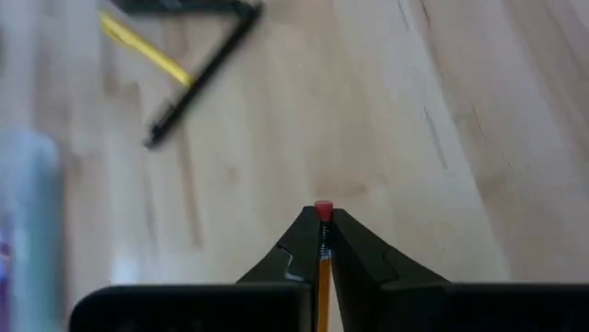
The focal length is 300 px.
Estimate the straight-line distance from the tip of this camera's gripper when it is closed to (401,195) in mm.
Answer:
80

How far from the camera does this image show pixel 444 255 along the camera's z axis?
15.9cm

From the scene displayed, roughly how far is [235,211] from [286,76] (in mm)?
101

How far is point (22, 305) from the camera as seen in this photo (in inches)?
8.71

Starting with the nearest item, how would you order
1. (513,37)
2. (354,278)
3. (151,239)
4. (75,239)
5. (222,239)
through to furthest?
(354,278) < (513,37) < (222,239) < (151,239) < (75,239)

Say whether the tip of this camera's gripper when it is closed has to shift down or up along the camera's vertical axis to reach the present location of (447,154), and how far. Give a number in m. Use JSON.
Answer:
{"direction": "up", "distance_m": 0.027}

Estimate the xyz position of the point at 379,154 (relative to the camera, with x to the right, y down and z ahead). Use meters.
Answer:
(0.050, -0.009, 0.179)

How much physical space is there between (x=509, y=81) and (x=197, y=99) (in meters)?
0.207

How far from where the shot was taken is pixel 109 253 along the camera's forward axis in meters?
0.243

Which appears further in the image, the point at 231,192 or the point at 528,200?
the point at 231,192

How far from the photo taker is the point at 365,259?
68 millimetres

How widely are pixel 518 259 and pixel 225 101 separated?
0.676ft

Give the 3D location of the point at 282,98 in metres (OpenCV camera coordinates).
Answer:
(-0.010, -0.049, 0.208)

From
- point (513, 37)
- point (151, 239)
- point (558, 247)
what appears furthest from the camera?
point (151, 239)

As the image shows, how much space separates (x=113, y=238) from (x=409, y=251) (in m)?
0.227

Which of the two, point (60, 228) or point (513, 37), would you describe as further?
point (60, 228)

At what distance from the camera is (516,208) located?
151 mm

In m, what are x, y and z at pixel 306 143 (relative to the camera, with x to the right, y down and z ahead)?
(0.006, -0.017, 0.197)

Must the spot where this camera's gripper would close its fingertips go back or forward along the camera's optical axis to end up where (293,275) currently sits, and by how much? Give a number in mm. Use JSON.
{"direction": "back", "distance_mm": 49}

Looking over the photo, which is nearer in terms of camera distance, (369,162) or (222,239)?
(369,162)

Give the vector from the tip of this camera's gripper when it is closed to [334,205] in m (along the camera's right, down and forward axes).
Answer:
(0.013, 0.003, 0.075)

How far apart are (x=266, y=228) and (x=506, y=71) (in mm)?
168

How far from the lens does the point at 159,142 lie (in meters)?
0.238

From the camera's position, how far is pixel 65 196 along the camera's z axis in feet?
0.888

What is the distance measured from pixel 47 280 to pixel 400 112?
29.8cm

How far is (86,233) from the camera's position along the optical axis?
25.5cm

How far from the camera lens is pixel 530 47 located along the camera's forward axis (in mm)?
160
